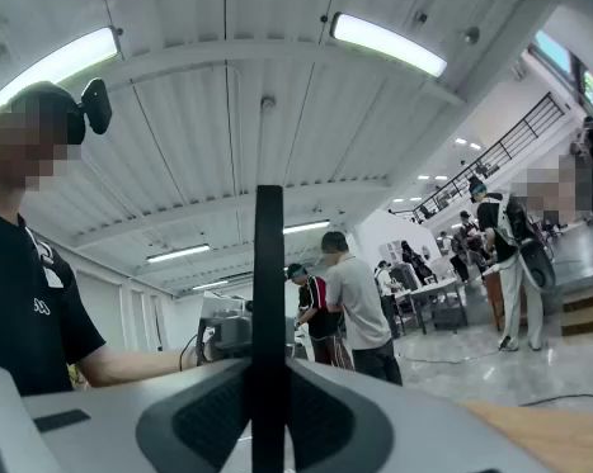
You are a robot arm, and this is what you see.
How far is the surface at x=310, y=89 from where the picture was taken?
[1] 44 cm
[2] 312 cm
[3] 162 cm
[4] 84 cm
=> [3] 162 cm
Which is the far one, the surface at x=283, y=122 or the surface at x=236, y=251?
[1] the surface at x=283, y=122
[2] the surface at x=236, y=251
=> [2] the surface at x=236, y=251
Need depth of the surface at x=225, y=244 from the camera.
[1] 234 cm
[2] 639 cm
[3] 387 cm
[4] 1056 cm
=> [3] 387 cm
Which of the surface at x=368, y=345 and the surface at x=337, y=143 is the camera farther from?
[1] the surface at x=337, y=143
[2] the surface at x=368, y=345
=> [1] the surface at x=337, y=143
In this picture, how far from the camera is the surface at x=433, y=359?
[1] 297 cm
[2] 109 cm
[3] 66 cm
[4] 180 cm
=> [4] 180 cm
